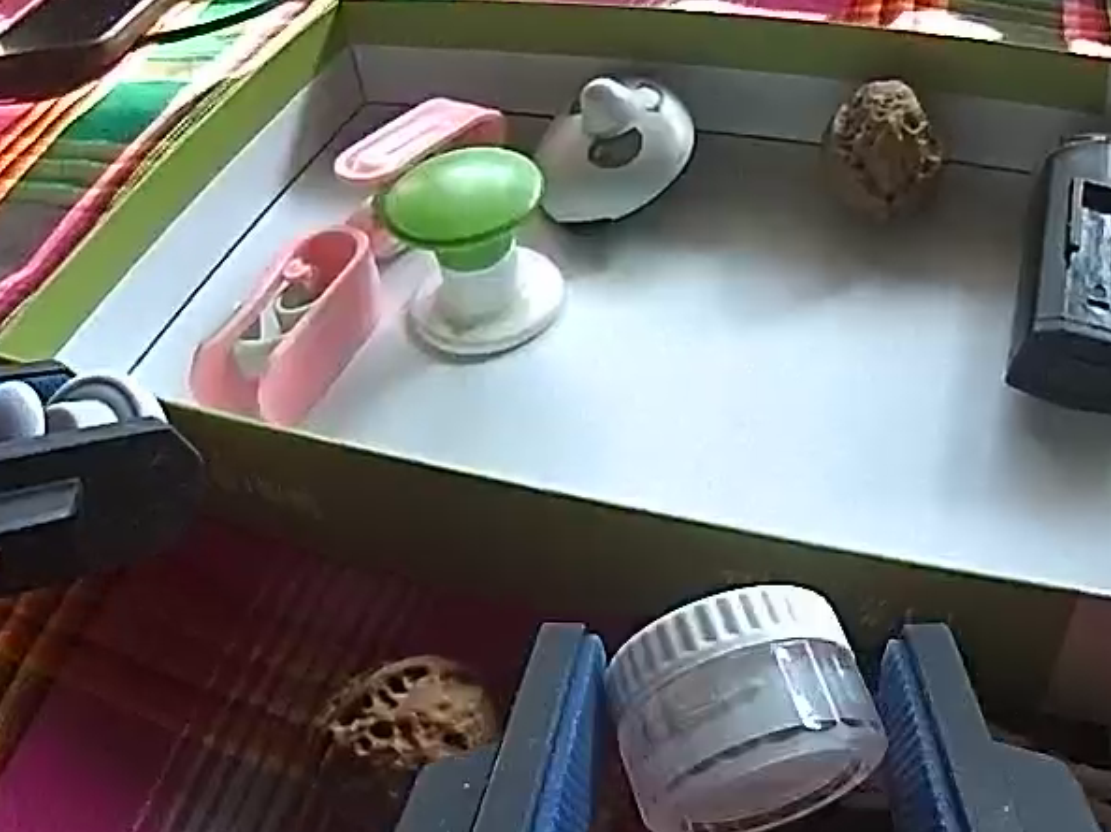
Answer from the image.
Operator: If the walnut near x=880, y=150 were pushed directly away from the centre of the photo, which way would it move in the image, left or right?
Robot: right
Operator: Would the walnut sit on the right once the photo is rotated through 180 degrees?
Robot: no
